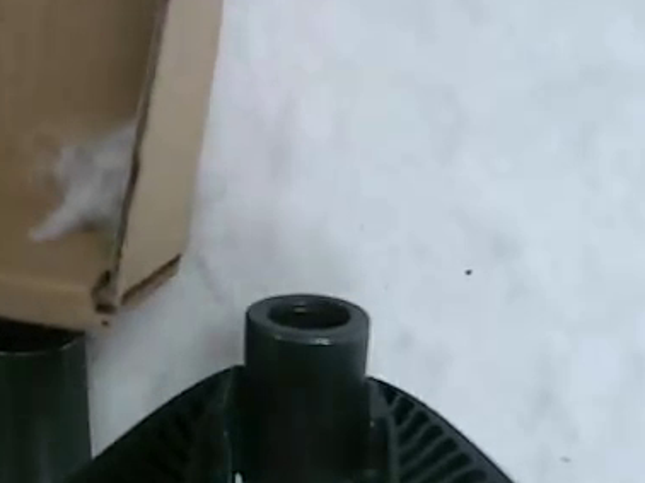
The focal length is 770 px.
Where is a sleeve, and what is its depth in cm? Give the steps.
Pixel: (306, 364)
Opposite edges: (242, 426), (378, 417)
Apparent size = sqrt((378 - 242)**2 + (426 - 417)**2) = 136 px
Physical size ~ 2.1 cm
Distance = focal length * physical size / apparent size = 770 * 2.1 / 136 = 11.9 cm
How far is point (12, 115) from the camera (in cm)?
12.5
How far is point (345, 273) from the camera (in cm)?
12.7
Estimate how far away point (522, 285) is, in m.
0.126
